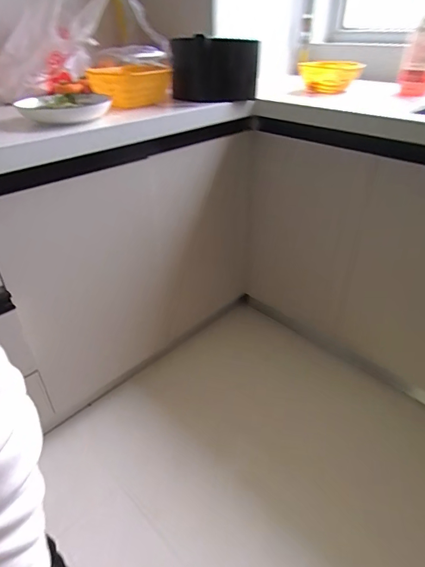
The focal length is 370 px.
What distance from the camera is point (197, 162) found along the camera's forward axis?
3.638 ft

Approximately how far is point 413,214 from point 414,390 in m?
0.556

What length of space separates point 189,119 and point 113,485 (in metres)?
0.990

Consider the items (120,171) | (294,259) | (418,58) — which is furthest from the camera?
(294,259)

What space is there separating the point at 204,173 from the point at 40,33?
1.808ft

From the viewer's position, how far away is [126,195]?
3.352 feet

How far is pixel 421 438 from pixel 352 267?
21.95 inches

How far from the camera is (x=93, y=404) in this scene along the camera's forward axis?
3.837 ft

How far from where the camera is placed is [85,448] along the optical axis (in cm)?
108.4

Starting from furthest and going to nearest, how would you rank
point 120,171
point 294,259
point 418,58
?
point 294,259
point 418,58
point 120,171

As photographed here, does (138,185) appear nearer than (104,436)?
Yes

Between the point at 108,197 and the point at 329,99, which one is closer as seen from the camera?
the point at 108,197

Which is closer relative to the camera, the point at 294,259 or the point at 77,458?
the point at 77,458

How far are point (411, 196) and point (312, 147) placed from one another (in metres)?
0.302

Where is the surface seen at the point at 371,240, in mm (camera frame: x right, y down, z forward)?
(510, -137, 1193)

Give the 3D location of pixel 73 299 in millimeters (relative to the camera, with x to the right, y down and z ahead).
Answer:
(-427, 48, 1144)

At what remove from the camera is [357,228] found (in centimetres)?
119.9

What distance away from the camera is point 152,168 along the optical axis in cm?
98.1

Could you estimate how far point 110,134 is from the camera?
0.773m

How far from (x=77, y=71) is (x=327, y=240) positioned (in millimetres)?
932

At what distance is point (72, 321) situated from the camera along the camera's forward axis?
1180 millimetres

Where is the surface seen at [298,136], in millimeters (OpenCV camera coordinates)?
(243, -418, 1058)

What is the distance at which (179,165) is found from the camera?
1050 millimetres
